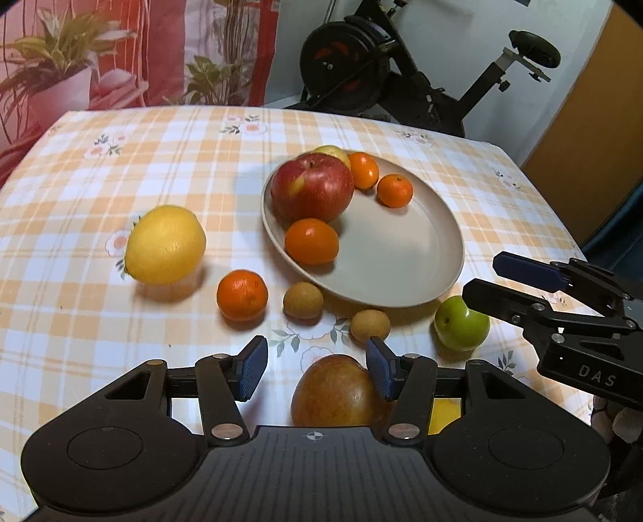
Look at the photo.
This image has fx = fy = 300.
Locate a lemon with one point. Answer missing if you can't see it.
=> [165, 245]
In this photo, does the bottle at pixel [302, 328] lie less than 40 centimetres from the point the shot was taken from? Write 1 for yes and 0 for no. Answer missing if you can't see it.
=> missing
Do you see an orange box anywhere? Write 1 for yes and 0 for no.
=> 0
